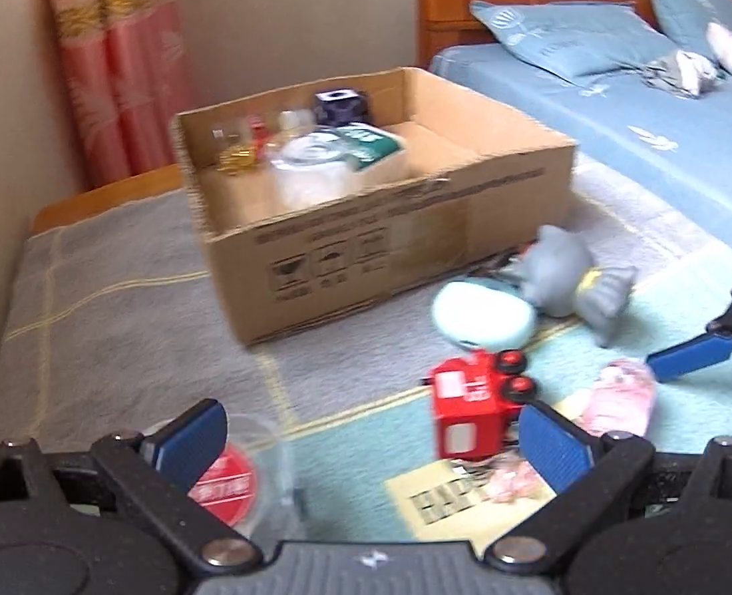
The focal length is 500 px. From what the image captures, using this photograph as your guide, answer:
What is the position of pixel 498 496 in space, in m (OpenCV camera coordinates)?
(0.059, 0.089, 0.205)

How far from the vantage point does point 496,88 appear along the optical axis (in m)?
1.06

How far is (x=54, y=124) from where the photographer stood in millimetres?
573

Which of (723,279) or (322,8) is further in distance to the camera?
(322,8)

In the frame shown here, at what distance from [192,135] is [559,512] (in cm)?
43.9

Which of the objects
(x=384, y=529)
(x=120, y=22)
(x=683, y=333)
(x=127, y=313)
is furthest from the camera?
(x=120, y=22)

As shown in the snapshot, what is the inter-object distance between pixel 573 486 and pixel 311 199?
0.28 meters

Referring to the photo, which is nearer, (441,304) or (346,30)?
(441,304)

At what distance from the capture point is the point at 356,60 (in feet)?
4.60

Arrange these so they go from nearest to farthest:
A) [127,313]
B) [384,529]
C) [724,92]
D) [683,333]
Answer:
1. [384,529]
2. [683,333]
3. [127,313]
4. [724,92]

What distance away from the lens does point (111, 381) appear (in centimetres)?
25.9

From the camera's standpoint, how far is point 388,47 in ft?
4.63

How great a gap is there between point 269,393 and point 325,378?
0.03 metres

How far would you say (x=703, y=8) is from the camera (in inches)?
52.38

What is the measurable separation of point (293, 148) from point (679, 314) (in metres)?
0.29

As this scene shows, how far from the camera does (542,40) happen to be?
1.11 meters

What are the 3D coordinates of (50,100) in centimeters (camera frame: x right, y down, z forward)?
(-45.3, -28.0, 56.6)

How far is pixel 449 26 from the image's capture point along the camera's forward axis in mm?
1246

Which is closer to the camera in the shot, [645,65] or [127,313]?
[127,313]

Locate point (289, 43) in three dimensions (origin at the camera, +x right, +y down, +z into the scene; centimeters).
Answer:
(-22.4, -73.7, 130.0)

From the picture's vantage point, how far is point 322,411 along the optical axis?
248 millimetres

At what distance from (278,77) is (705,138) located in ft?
3.75

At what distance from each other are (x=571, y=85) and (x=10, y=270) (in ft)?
3.72
